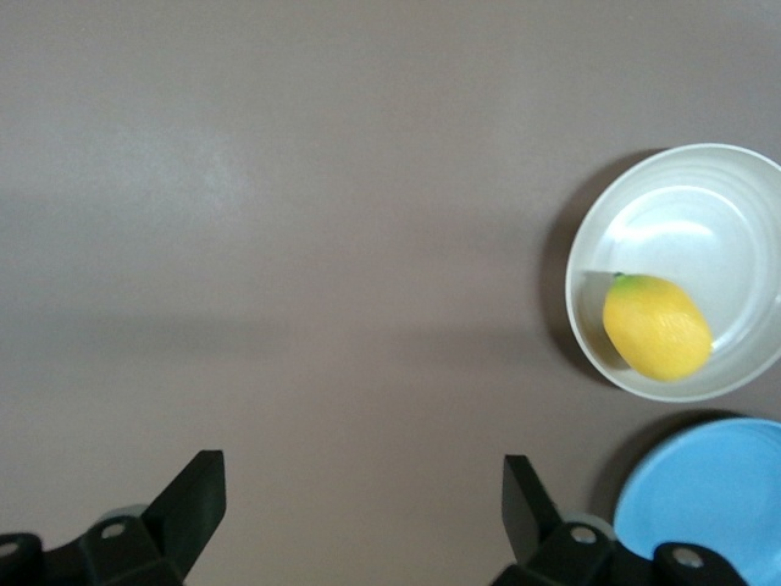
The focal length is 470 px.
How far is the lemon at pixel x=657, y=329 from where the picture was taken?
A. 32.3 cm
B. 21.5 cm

A

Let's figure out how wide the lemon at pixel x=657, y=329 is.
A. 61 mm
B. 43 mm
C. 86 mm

A

